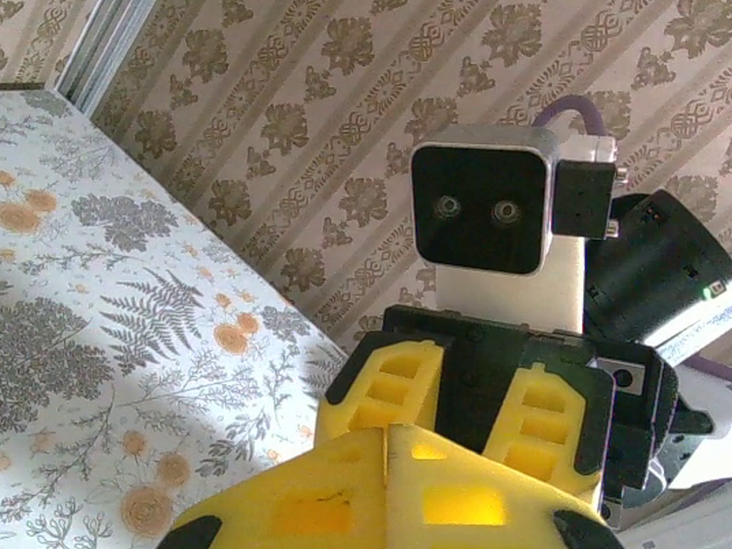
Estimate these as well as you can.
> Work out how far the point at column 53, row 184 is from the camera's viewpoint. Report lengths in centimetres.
approx. 57.4 centimetres
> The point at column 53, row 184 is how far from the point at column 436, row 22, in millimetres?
approx. 466 millimetres
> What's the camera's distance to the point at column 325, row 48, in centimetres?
approx. 64.8 centimetres
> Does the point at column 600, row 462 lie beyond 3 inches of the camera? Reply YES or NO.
YES
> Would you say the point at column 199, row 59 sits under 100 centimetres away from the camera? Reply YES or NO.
YES
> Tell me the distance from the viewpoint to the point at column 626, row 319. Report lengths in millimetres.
approx. 226 millimetres
